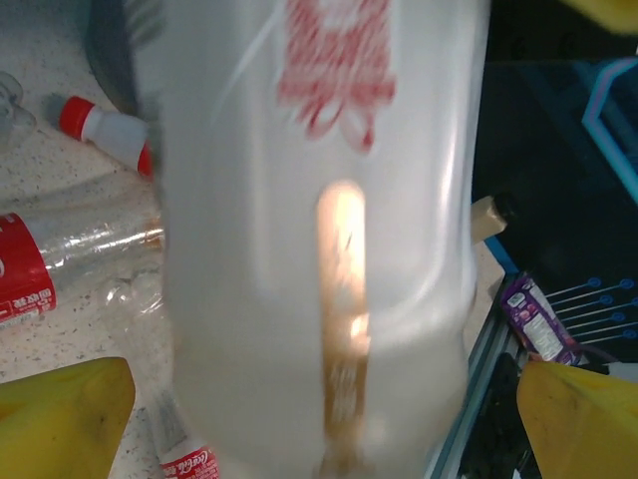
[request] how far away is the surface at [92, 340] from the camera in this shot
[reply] About 26.1 centimeters from the camera.
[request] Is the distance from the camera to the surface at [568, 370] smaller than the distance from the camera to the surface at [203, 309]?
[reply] no
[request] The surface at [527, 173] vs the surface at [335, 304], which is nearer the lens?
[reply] The surface at [335, 304] sits closer.
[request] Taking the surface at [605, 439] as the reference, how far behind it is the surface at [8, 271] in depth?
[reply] 13.2 centimeters, approximately.
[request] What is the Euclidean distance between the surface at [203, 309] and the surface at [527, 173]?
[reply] Roughly 68.8 centimeters in a straight line.
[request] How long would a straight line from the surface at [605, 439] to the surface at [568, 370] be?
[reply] My estimate is 1.9 centimeters.
